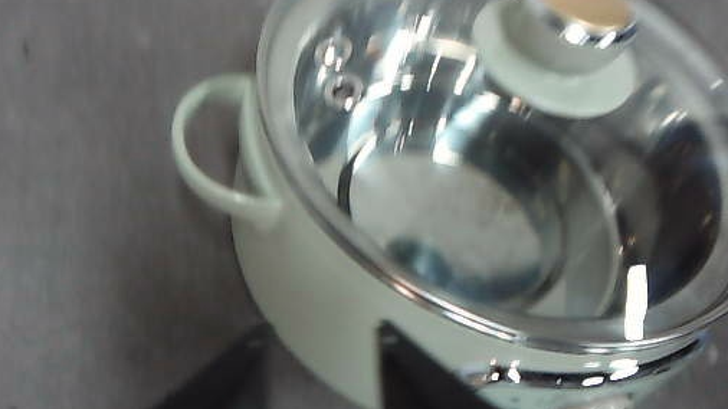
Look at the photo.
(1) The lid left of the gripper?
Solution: no
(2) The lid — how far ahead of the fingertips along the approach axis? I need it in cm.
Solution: 27.2
